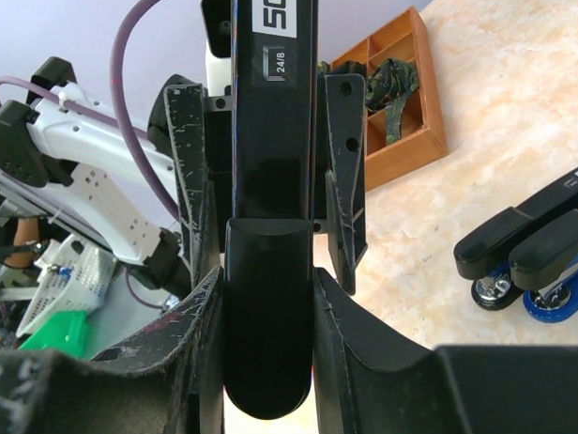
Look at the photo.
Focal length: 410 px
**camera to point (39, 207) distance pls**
~895 mm

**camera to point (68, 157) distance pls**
~416 mm

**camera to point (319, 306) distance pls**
~106 mm

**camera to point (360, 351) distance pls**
~73 mm

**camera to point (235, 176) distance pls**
~125 mm

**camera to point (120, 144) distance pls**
~378 mm

